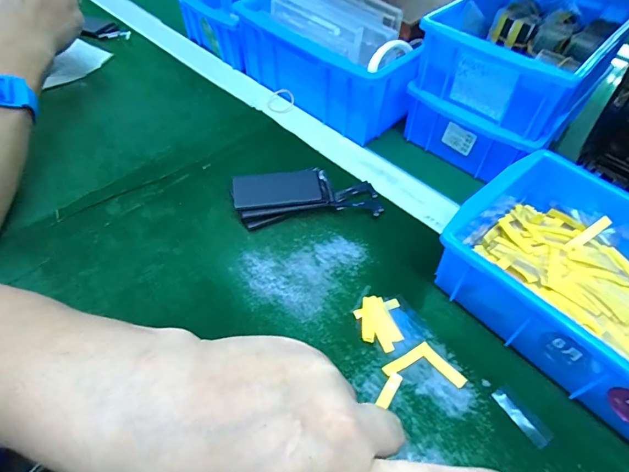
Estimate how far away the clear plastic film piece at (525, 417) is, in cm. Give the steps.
Opposite edges: (496, 389), (548, 443)
Real size ≈ 4.7 cm
Size in the image = √((548 − 496)² + (443 − 389)²) = 75 px
Focal length ≈ 400 px
Distance from the camera = focal length × real size / size in the image = 400 × 4.7 / 75 = 25.1 cm
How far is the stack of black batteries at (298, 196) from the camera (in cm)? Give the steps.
Opposite edges: (233, 205), (375, 190)
Real size ≈ 12.5 cm
Size in the image = √((375 − 233)² + (205 − 190)²) = 143 px
Distance from the camera = focal length × real size / size in the image = 400 × 12.5 / 143 = 35.0 cm
